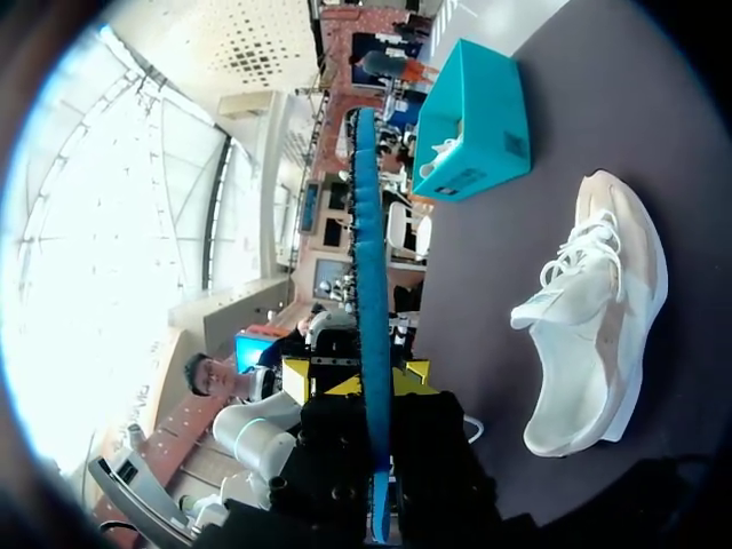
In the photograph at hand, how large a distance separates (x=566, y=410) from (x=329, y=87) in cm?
714.4

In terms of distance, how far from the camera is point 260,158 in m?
5.963

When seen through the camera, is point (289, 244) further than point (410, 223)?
Yes

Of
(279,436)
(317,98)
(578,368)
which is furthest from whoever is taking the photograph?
(317,98)

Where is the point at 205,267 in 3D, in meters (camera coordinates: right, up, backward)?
(-5.929, 0.470, -6.450)

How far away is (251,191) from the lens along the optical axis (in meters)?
6.554

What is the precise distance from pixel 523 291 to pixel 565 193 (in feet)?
0.577

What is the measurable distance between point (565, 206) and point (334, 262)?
6.816m

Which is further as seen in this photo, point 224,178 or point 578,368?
point 224,178

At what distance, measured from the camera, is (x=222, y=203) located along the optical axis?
21.042 ft

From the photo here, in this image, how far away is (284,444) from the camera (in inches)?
13.76

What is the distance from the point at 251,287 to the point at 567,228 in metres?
8.293

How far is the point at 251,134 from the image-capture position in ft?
18.850

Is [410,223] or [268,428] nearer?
[268,428]

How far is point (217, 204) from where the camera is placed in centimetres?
635.3

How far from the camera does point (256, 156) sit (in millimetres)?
5928

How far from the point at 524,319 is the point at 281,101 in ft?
25.053

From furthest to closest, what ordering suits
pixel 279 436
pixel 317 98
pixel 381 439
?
pixel 317 98
pixel 279 436
pixel 381 439

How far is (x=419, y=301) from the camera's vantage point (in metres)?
2.442

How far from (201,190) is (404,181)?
619.5 cm

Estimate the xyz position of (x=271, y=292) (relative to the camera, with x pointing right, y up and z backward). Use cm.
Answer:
(-365.7, -36.5, -733.1)

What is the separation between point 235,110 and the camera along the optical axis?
185.60 inches

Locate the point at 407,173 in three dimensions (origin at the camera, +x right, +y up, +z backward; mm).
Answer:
(534, 2315, -4790)
